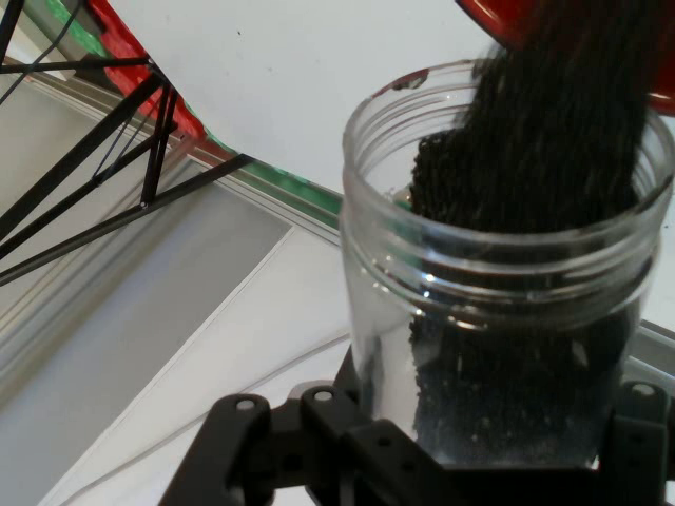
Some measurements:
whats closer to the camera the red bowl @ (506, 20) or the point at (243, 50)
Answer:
The red bowl @ (506, 20).
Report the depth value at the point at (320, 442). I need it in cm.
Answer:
13.2 cm.
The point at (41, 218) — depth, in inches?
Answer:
37.6 in.
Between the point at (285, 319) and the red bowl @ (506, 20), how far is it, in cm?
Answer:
69.3 cm.
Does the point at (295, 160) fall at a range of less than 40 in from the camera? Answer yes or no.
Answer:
Yes.
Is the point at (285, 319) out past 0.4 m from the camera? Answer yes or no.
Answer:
Yes.
